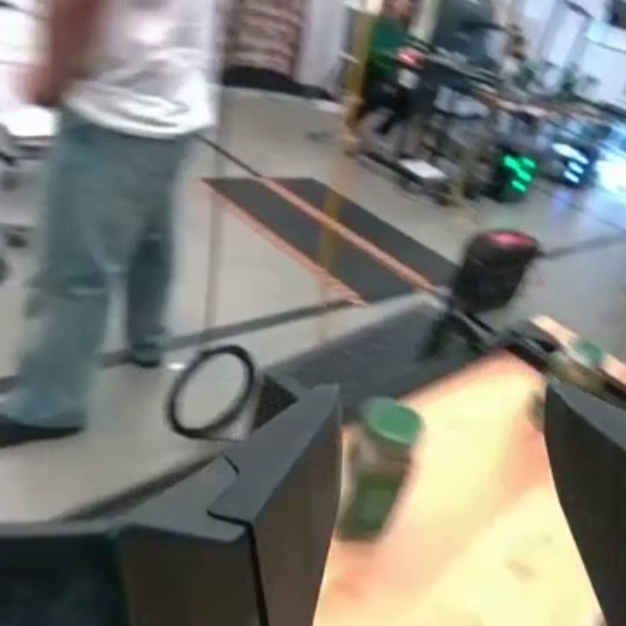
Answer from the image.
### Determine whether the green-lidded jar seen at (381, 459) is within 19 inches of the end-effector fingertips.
Yes.

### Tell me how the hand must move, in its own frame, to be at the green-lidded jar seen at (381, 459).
Left by 0.6 inches; down by 6.6 inches; forward by 9.2 inches.

